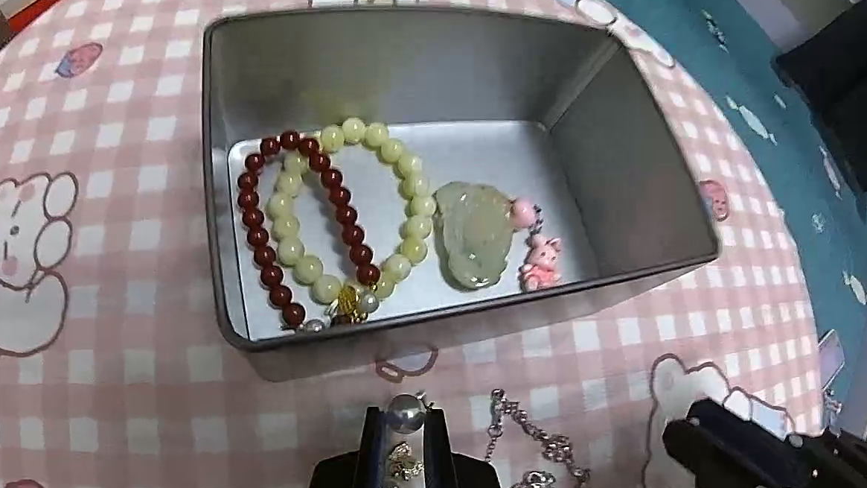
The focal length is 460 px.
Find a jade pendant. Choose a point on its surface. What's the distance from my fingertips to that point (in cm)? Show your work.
Where the fingertips would meet: at (402, 427), depth ≈ 13.1 cm
Jade pendant: at (470, 235), depth ≈ 16.7 cm
Ahead = object depth - fingertip depth = 16.7 - 13.1 = 3.6 cm
Right of the fingertips ≈ 2.5 cm
Down from the fingertips ≈ -6.1 cm
Distance = sqrt(ahead^2 + right^2 + down^2) = sqrt(3.6^2 + 2.5^2 + (-6.1)^2) = 7.5 cm
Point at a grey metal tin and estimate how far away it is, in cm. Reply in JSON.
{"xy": [463, 23], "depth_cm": 12.6}
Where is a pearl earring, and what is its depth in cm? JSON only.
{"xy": [405, 414], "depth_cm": 12.7}
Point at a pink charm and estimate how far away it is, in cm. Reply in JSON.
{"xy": [541, 269], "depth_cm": 17.6}
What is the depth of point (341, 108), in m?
0.16
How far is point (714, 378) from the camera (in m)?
0.19
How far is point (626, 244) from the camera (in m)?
0.16
